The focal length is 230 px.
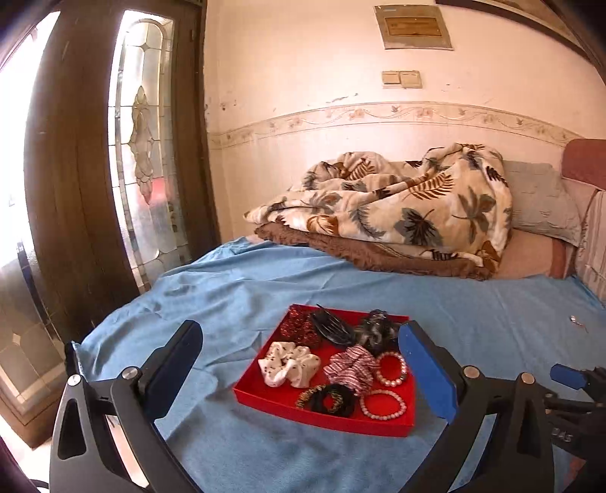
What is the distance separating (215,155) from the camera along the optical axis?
1.19 metres

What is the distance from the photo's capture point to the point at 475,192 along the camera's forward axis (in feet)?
1.66

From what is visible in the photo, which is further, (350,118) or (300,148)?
(300,148)

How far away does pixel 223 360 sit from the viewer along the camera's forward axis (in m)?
0.35

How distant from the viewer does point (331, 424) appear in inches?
8.92

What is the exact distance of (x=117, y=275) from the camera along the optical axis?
758mm

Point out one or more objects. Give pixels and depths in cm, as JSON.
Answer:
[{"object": "leaf-print blanket", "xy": [398, 205], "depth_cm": 61.9}, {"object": "red tray", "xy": [265, 401], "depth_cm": 24.9}, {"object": "white scrunchie", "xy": [290, 364], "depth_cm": 29.8}, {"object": "red dotted scrunchie", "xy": [299, 328], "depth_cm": 40.4}, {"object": "plaid scrunchie", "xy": [350, 368], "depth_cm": 30.2}, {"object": "blue bed sheet", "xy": [227, 296], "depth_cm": 55.6}]

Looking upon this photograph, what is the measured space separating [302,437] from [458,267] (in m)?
0.60

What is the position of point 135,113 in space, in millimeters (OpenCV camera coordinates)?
(-757, -640, 710)

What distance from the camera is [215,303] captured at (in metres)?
0.53

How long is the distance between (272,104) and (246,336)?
42.65 inches

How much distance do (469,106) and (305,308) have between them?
3.280 ft

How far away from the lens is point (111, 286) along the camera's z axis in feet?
2.38

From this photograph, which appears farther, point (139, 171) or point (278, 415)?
point (139, 171)

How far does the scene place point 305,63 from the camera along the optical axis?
84.6 cm

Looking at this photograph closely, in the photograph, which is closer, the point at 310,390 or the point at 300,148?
the point at 310,390

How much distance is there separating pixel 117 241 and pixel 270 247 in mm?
667

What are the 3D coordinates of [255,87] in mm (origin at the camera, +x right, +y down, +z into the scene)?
(-245, -892, 991)
